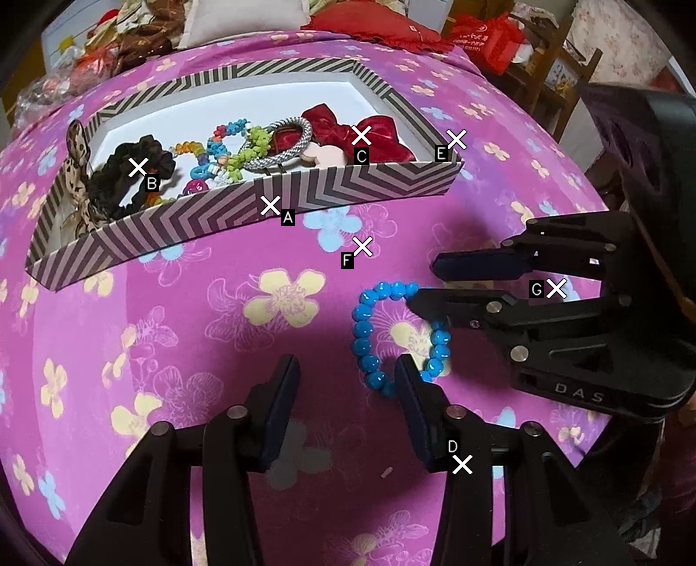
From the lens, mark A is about 145mm away.
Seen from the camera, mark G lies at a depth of 186mm.
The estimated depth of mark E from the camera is 251mm.
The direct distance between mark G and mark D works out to 212mm.
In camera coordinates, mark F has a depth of 163mm.
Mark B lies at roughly 144mm from the camera.
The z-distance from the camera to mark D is 51mm.
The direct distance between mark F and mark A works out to 61mm.
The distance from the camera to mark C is 176mm.
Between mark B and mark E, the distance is 315mm.
